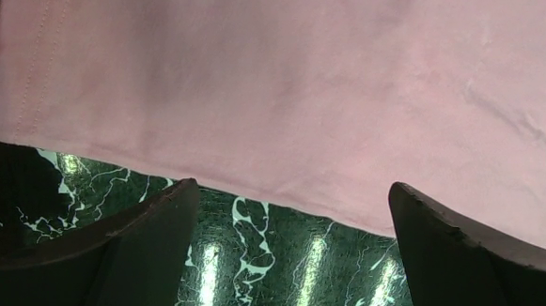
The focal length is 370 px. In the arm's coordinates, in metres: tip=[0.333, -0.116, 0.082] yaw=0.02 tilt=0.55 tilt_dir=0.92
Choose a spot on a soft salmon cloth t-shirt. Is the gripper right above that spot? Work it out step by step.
Soft salmon cloth t-shirt: pixel (306, 63)
Going straight down, the gripper lands at: (250, 127)
Error right in the image: about 0.033 m
Error up in the image: about 0.035 m
Image right, in the arm's axes = (cos(yaw), sin(yaw)) = (cos(0.02), sin(0.02)) = (1.000, 0.020)
Image up, in the arm's axes = (-sin(yaw), cos(yaw)) = (-0.020, 1.000)
Move = error right * image right + error up * image up = 0.033 * (1.000, 0.020) + 0.035 * (-0.020, 1.000) = (0.032, 0.036) m
Goal = tip + move = (0.333, -0.116) + (0.032, 0.036) = (0.365, -0.080) m
Distance to move = sqrt(0.032^2 + 0.036^2) = 0.048 m
Lined up (within 0.02 m)? 0.048 >= 0.02, so no
